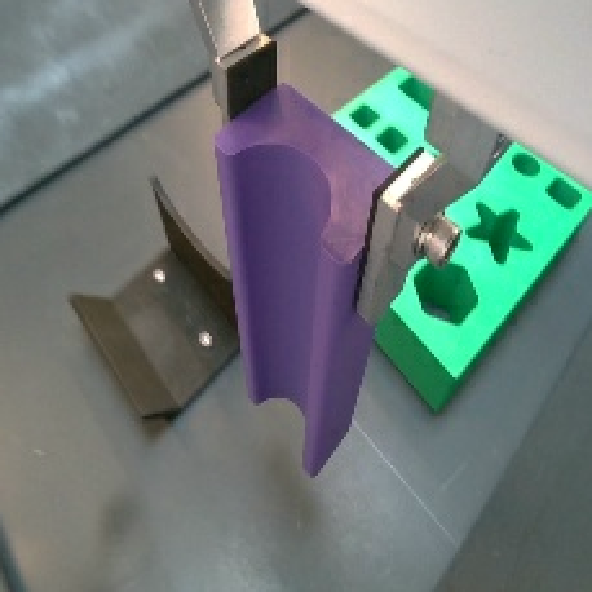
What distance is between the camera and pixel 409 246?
0.363ft

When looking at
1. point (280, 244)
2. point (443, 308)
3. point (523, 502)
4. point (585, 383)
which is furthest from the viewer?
point (443, 308)

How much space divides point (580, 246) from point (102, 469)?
0.481 m

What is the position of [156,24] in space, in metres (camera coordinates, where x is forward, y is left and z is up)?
(0.520, 0.181, 0.263)

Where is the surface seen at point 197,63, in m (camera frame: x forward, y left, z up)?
(0.545, 0.133, 0.236)

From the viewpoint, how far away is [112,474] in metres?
0.314

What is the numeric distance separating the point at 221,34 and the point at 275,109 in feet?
0.087

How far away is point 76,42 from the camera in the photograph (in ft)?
1.559

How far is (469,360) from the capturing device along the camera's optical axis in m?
0.306

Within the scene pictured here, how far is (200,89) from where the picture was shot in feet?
1.786

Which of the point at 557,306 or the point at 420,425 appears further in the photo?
the point at 557,306

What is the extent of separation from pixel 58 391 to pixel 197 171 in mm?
233

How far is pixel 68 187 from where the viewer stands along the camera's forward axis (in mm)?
460

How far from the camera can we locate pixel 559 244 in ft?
1.173

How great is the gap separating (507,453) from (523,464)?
1.9 cm

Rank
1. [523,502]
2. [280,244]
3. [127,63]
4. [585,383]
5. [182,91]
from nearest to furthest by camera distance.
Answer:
[280,244] → [523,502] → [585,383] → [127,63] → [182,91]

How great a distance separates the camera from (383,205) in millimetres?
109

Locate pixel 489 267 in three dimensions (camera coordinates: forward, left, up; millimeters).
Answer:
(346, -163, 18)

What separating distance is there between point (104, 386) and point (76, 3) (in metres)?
0.359

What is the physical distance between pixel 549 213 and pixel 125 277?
0.405 metres

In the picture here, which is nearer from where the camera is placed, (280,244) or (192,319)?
(280,244)

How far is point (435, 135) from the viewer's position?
0.097m

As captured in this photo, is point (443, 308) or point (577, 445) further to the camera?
point (443, 308)
